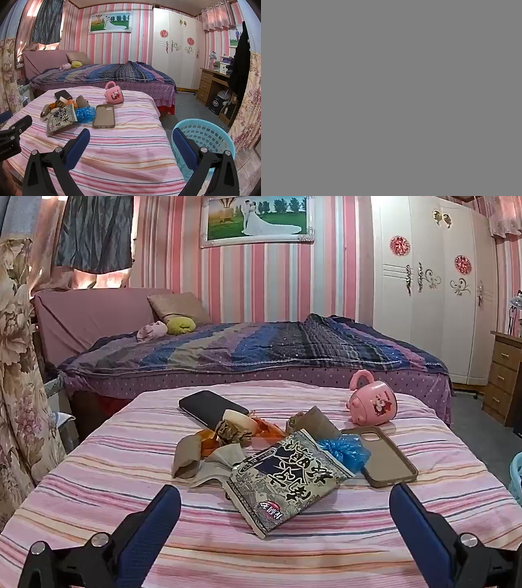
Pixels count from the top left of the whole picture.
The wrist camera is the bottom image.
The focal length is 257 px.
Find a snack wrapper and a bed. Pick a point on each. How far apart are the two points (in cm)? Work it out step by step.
Snack wrapper: at (284, 479), depth ≈ 26.4 cm
Bed: at (242, 587), depth ≈ 17.9 cm
Gap across the image ≈ 8.5 cm
Depth gap = 26.4 - 17.9 = 8.5 cm
Distance = √(gap across the image² + depth gap²) = √(8.5² + 8.5²) = 12.0 cm
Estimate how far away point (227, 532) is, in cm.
23.3
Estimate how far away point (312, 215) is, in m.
2.275
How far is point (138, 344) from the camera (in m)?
1.411
